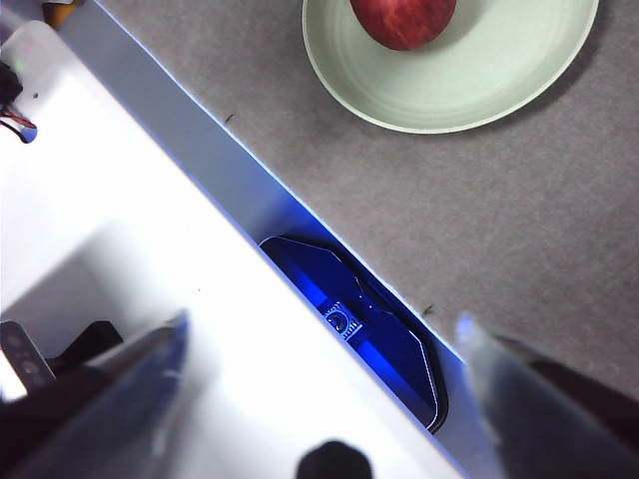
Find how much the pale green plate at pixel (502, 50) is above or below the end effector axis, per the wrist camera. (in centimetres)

up 8.1

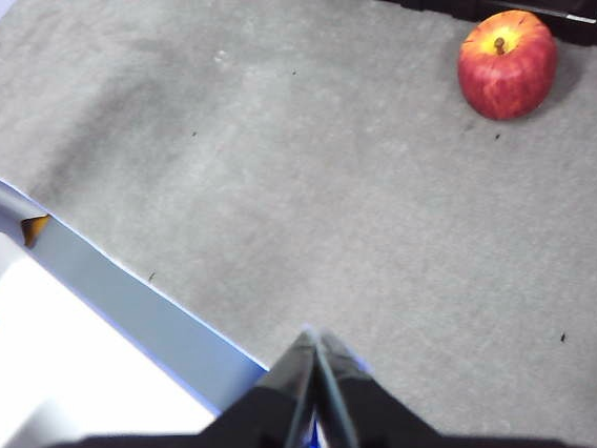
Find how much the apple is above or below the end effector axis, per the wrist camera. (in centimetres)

up 7.6

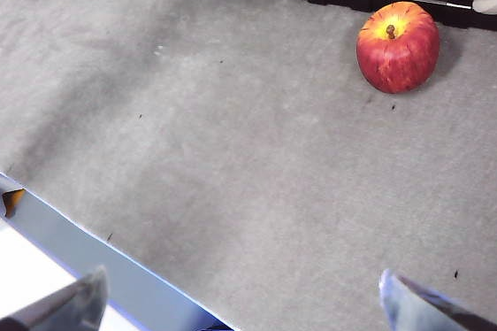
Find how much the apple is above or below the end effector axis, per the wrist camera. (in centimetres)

up 8.1

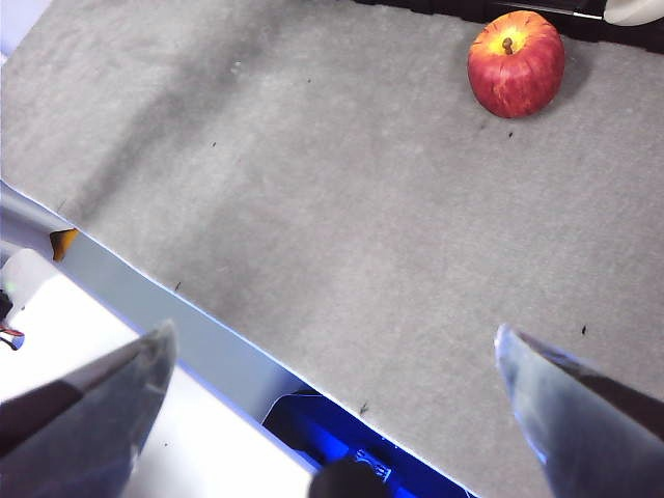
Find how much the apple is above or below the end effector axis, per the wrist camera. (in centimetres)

up 8.1

